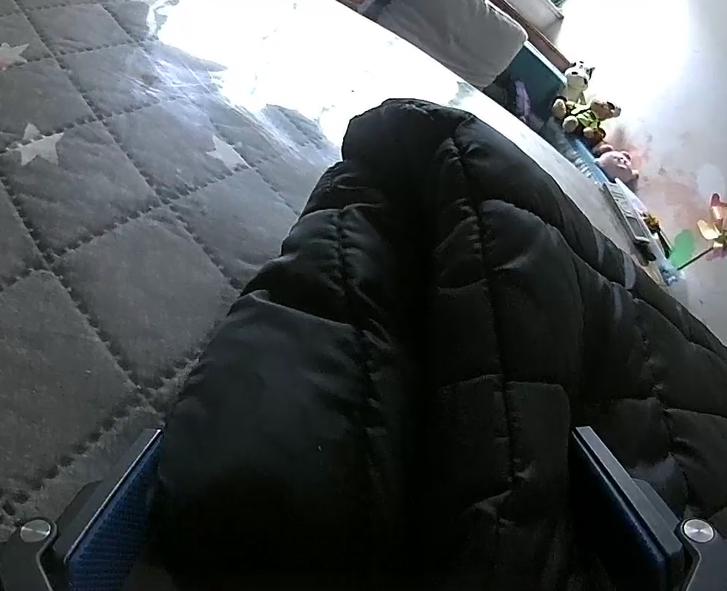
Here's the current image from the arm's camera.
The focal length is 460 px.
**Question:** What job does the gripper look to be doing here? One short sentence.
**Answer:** It seems to be handling or folding a black quilted garment.

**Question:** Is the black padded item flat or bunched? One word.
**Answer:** Bunched

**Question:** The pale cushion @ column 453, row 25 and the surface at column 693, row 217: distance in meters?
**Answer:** Close to 1.36 metres.

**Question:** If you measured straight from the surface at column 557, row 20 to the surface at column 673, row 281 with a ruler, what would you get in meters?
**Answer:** About 2.01 metres.

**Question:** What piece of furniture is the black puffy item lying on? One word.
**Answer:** Bed

